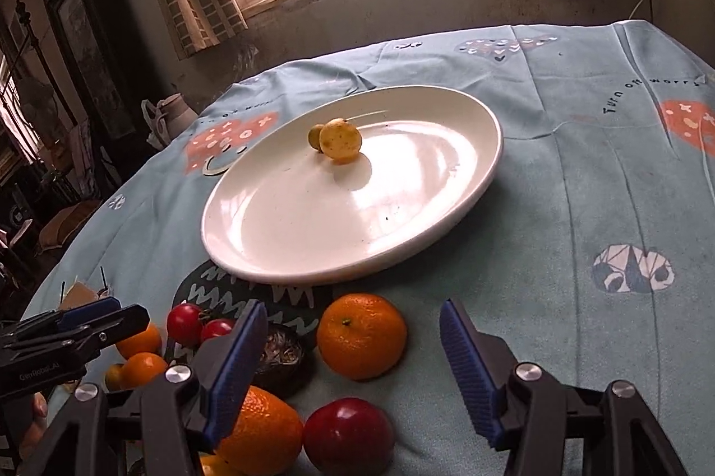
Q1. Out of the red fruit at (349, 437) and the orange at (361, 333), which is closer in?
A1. the red fruit

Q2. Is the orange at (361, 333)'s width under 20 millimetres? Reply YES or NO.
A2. NO

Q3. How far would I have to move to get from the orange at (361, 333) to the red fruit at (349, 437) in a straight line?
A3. 50 millimetres

